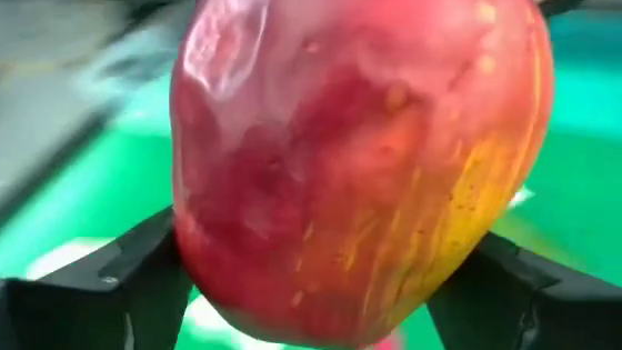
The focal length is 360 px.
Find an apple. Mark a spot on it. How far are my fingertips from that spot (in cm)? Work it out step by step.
Where the fingertips would meet: at (303, 218), depth ≈ 11.0 cm
Apple: at (355, 141), depth ≈ 6.0 cm
Ahead = object depth − fingertip depth = 6.0 − 11.0 = -5.0 cm
Right of the fingertips ≈ 0.4 cm
Down from the fingertips ≈ -2.1 cm
Straight-line distance = √(ahead² + right² + down²) = √((-5.0)² + 0.4² + (-2.1)²) = 5.4 cm
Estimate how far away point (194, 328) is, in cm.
31.1
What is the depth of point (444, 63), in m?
0.06
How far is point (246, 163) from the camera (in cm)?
6.6
